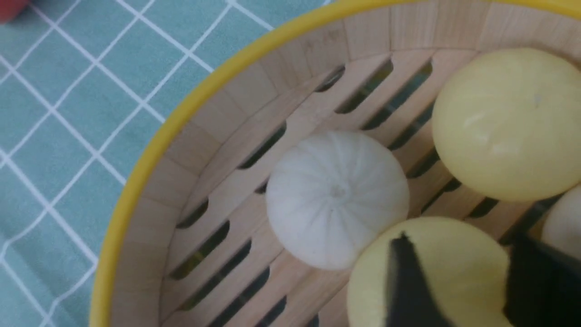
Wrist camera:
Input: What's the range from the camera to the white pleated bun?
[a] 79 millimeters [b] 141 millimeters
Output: [b] 141 millimeters
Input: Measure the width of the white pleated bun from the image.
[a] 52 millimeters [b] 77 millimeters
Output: [a] 52 millimeters
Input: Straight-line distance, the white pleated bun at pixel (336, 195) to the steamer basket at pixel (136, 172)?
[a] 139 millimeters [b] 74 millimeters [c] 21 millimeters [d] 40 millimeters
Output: [b] 74 millimeters
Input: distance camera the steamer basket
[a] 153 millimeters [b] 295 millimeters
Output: [a] 153 millimeters
